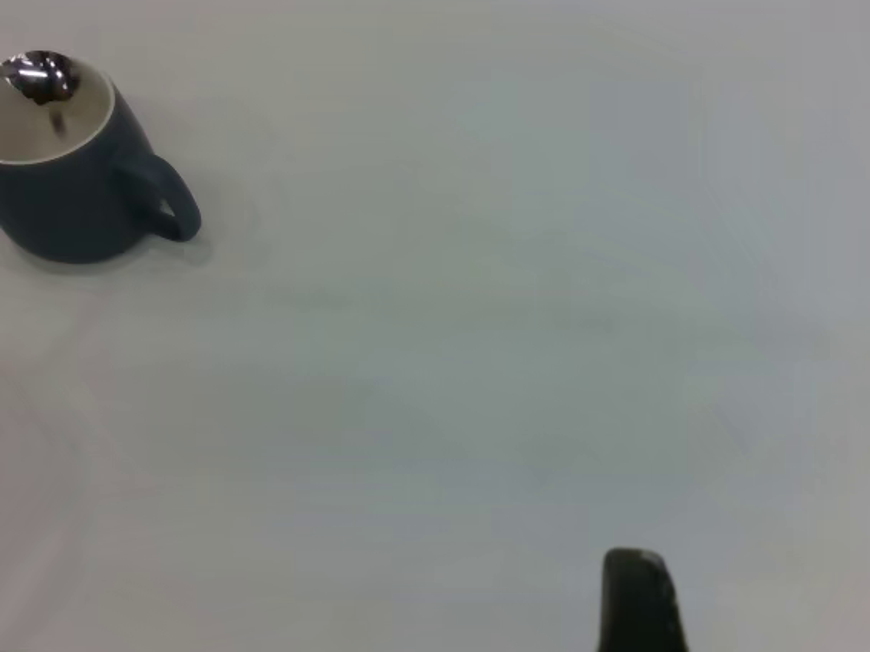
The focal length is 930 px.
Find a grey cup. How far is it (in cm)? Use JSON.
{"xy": [69, 198], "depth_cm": 50.6}
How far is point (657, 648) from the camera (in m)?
0.099
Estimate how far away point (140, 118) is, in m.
0.614
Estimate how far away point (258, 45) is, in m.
0.648
